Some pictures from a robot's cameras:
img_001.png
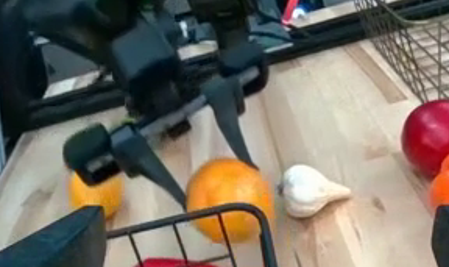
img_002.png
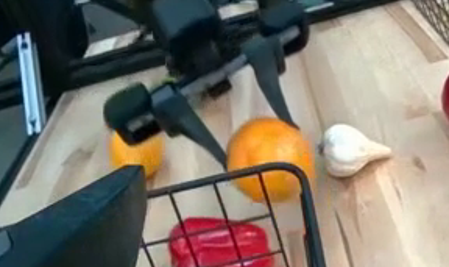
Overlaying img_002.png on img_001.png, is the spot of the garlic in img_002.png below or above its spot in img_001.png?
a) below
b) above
b
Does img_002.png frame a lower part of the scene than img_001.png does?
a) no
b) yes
b
